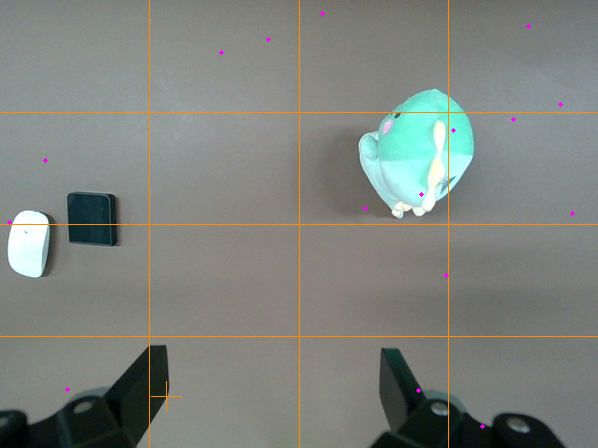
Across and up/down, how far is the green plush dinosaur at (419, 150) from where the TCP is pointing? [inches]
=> Slide 5.4 inches right and 4.4 inches up.
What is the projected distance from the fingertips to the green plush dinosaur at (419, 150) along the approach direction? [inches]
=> About 9.0 inches along the axis.
